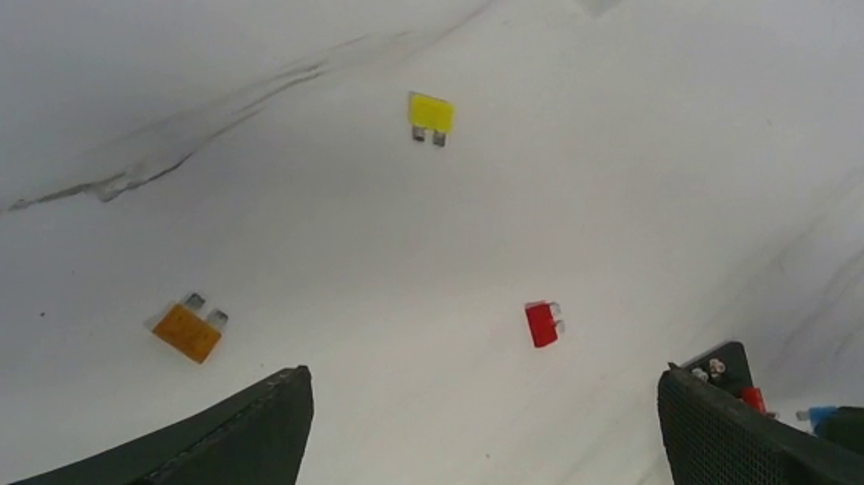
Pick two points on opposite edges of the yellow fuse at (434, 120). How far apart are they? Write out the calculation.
Real size ≈ 1.9 cm
Edges: (409, 115), (452, 125)
Apparent size = √((452 - 409)² + (125 - 115)²) = 44 px
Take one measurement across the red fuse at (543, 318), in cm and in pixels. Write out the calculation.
Real size ≈ 2.0 cm
Edges: (540, 301), (549, 343)
Apparent size = √((549 - 540)² + (343 - 301)²) = 43 px
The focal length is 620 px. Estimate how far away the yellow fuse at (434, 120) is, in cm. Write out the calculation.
Depth = focal length × real size / apparent size = 620 × 1.9 / 44 = 26.8 cm
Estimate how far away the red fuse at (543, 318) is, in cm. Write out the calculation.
Depth = focal length × real size / apparent size = 620 × 2.0 / 43 = 28.8 cm
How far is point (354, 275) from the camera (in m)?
0.241
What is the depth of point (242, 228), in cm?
22.1
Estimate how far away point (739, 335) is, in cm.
36.2
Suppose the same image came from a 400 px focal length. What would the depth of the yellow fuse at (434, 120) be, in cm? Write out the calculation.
Depth = focal length × real size / apparent size = 400 × 1.9 / 44 = 17.3 cm
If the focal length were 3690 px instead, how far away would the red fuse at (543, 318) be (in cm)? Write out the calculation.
Depth = focal length × real size / apparent size = 3690 × 2.0 / 43 = 171.6 cm
